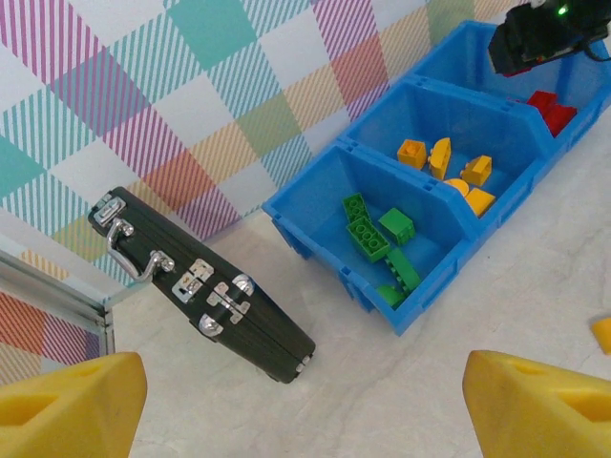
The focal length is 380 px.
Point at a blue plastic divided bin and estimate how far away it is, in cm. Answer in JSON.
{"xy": [452, 97], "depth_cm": 51.9}
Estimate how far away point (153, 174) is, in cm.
59.2
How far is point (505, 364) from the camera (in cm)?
7.9
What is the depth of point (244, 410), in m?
0.491
